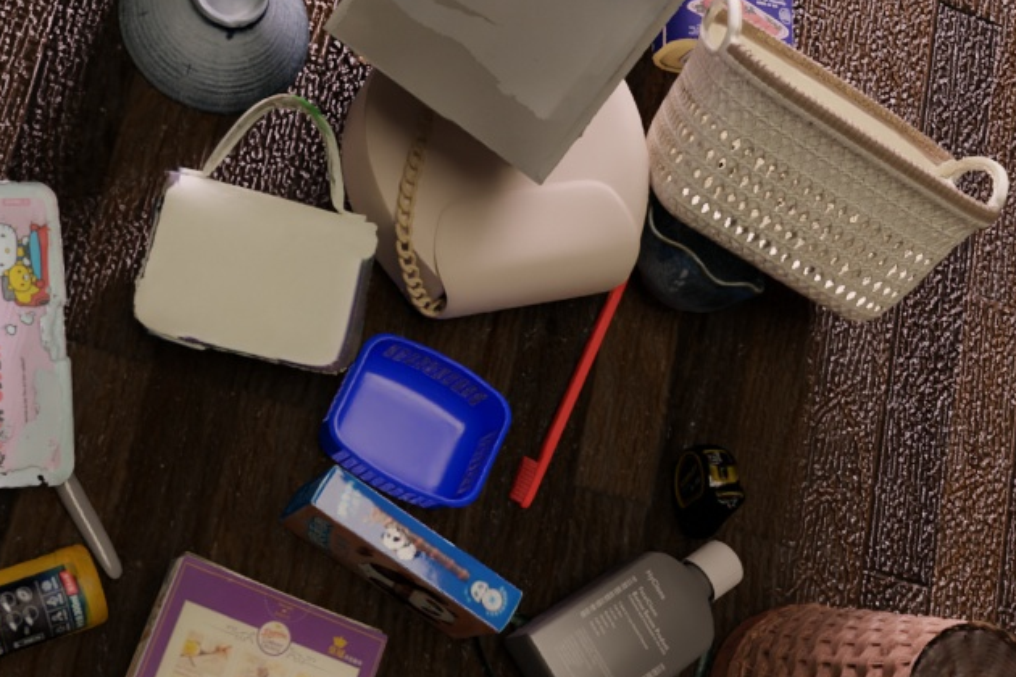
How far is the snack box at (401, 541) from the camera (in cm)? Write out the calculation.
Opposite edges: (301, 488), (508, 626)
Real span ≈ 16.4 cm
Apparent span = √((508 - 301)² + (626 - 488)²) = 249 px
Focal length ≈ 1480 px
Distance = focal length · real span / apparent span = 1480 · 16.4 / 249 = 97.5 cm
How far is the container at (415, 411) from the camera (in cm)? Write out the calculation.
Opposite edges: (340, 384), (494, 462)
Real span ≈ 11.8 cm
Apparent span = √((494 - 340)² + (462 - 384)²) = 173 px
Distance = focal length · real span / apparent span = 1480 · 11.8 / 173 = 100.9 cm
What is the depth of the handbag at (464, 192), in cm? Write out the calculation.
Opposite edges: (347, 194), (647, 194)
Real span ≈ 21.2 cm
Apparent span = 647 - 347 = 300 px
Distance = focal length · real span / apparent span = 1480 · 21.2 / 300 = 104.6 cm
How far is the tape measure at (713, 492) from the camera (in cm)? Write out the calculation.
Opposite edges: (703, 444), (703, 539)
Real span ≈ 6.9 cm
Apparent span = 539 - 444 = 95 px
Distance = focal length · real span / apparent span = 1480 · 6.9 / 95 = 107.5 cm
